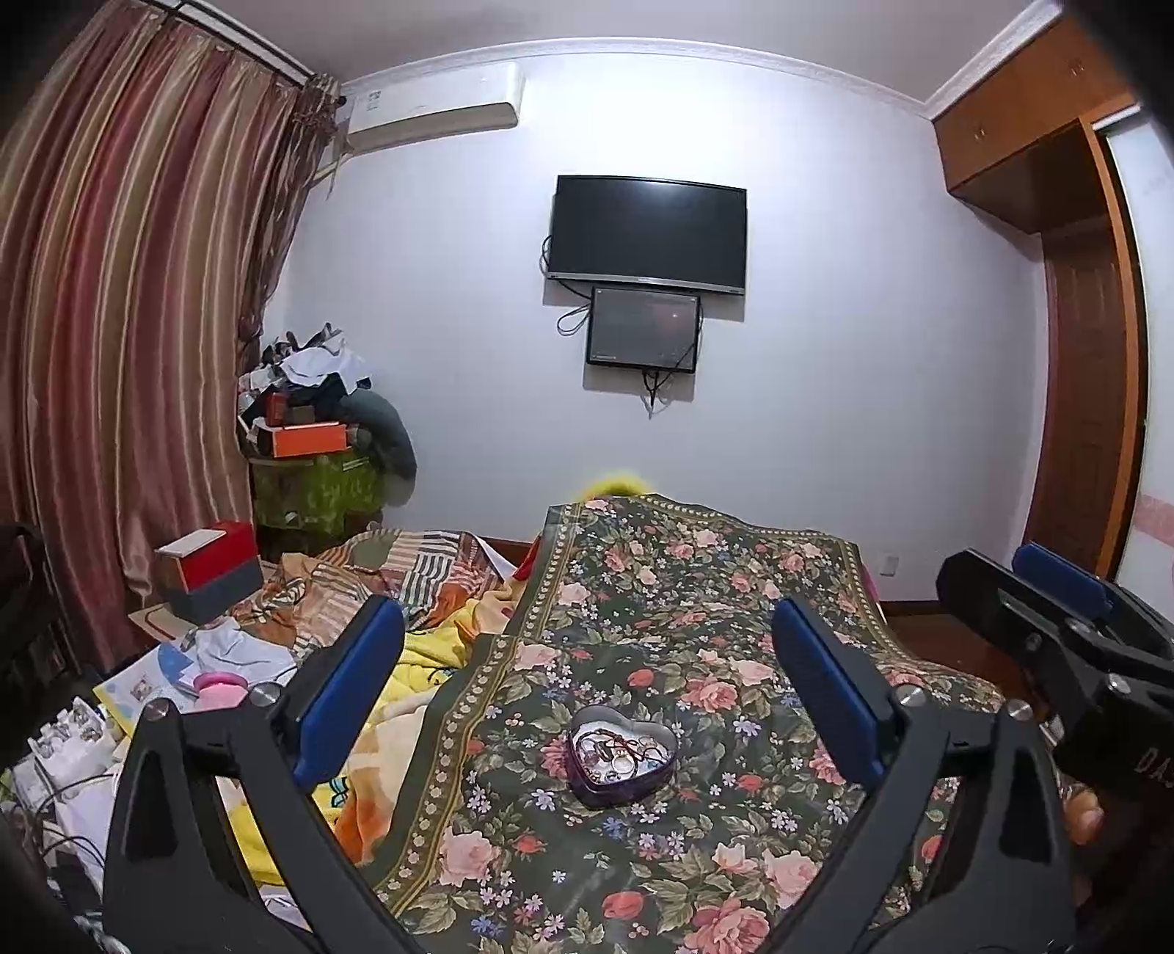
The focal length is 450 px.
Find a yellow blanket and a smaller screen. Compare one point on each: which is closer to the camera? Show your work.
Yellow blanket: pixel (426, 661), depth: about 54.1 cm
Smaller screen: pixel (643, 327), depth: about 156.2 cm
Depths: 54.1 < 156.2
Closer: yellow blanket
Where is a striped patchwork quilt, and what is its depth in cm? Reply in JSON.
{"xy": [412, 566], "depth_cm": 112.8}
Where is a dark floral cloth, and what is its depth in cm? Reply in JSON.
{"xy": [661, 588], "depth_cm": 83.7}
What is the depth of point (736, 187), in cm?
141.6
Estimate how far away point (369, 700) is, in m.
0.091
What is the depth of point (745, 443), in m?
1.675
